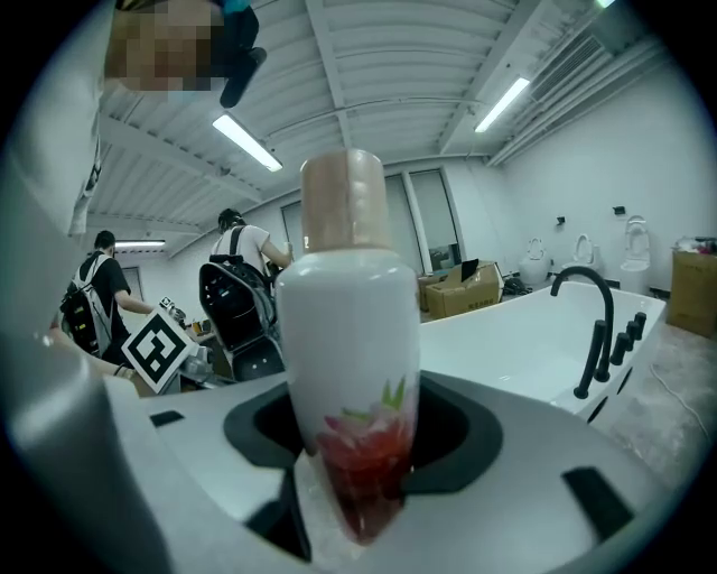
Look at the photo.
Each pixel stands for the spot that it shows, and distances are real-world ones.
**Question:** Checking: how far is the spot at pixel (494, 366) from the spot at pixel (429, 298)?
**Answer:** 193 cm

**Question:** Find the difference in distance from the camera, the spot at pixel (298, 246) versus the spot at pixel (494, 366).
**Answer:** 296 cm

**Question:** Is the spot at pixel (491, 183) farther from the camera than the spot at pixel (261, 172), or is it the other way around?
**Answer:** The spot at pixel (491, 183)

